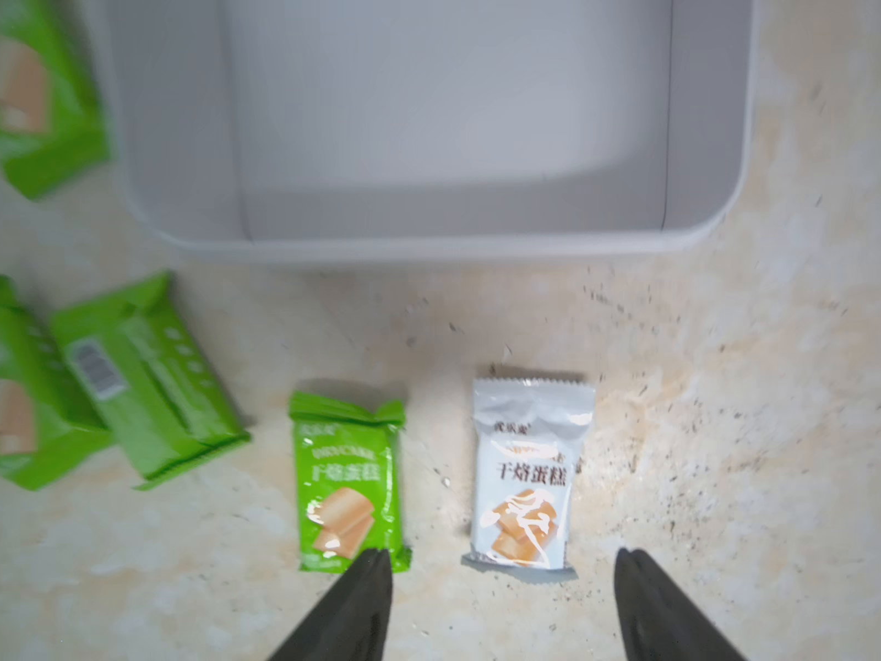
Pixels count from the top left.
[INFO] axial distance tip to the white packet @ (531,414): 0.07 meters
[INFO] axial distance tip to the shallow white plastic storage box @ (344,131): 0.11 meters
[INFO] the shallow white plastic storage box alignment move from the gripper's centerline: Left by 0.06 meters; up by 0.09 meters
